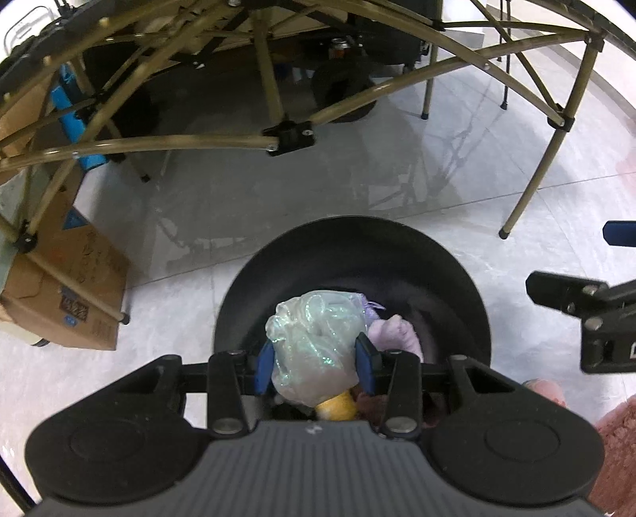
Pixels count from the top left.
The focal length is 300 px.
(1) How far back from the lens is the black bin at (350, 255)? Report lengths in centimetres.
Solution: about 31.4cm
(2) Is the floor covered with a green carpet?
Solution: No
(3) Depth comparison between point (165, 392) and point (183, 337): which is farther?
Solution: point (183, 337)
(4) From the camera's point of view, is the spot at (394, 334) or the crumpled plastic bag at (316, 342) farther away?
Solution: the spot at (394, 334)
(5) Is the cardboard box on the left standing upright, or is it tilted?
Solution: Tilted
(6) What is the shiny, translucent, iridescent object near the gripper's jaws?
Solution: A crumpled plastic bag
